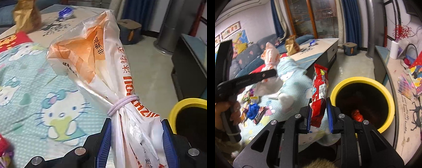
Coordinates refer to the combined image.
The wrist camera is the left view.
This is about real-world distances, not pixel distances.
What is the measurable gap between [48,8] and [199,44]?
150.6 centimetres

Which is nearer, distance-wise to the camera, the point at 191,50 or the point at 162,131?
the point at 162,131

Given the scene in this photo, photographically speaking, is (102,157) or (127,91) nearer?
(102,157)

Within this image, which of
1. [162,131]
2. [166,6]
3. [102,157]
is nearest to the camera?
[102,157]

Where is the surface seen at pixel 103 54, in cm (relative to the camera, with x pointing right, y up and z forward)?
(-0.1, 2.3, 11.6)

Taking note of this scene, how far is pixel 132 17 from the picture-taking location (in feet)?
6.05

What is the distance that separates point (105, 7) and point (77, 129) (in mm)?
2297

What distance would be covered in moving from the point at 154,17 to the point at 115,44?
2.10 m

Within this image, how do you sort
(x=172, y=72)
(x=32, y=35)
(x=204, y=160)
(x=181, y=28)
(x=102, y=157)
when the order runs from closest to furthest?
(x=204, y=160) → (x=102, y=157) → (x=32, y=35) → (x=172, y=72) → (x=181, y=28)

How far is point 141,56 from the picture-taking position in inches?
62.87

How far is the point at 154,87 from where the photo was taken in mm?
1228

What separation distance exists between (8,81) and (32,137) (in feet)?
0.53

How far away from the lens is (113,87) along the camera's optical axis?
0.380 feet

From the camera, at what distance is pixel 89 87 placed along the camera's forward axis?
12.2 centimetres

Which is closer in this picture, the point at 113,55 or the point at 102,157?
the point at 102,157

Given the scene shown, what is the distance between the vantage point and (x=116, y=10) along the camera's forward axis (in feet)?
5.97

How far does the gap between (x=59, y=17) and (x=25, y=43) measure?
0.82m

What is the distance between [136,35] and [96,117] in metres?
1.68

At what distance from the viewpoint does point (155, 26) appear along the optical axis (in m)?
1.97

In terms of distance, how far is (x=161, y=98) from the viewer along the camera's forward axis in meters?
1.13

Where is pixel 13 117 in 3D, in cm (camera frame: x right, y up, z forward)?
(-17.0, -5.9, 23.5)

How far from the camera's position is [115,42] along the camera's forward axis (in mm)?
120

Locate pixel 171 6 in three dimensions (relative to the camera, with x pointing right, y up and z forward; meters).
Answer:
(0.745, 0.926, 1.447)
